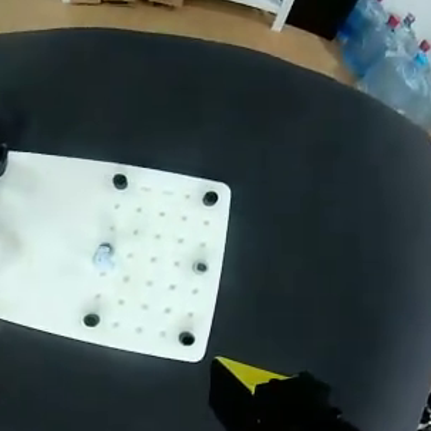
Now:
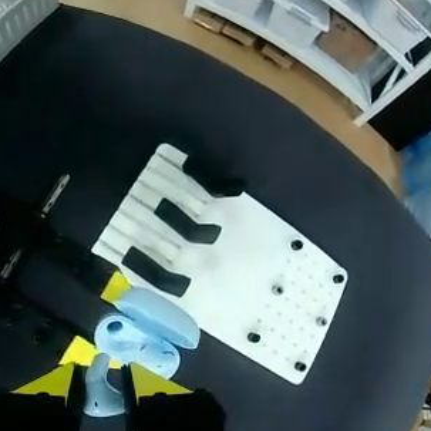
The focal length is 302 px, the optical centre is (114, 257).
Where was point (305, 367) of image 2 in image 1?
[195, 337]
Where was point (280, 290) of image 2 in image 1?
[116, 248]
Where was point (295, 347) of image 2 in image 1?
[170, 314]
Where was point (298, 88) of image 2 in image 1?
[200, 21]
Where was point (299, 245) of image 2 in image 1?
[122, 180]
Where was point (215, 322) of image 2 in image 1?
[40, 314]
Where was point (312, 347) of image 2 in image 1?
[200, 306]
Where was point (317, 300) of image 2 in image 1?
[186, 240]
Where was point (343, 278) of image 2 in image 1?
[219, 194]
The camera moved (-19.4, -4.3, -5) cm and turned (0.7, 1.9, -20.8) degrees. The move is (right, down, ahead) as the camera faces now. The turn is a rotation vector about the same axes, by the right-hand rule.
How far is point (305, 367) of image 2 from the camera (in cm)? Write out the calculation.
Match in image 1: (195, 337)
Lens distortion: too large to triangulate
Depth by eye ≈ 28.2 cm
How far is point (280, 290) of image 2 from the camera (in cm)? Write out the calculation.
Match in image 1: (116, 248)
Lens distortion: too large to triangulate
Depth by eye ≈ 29.8 cm
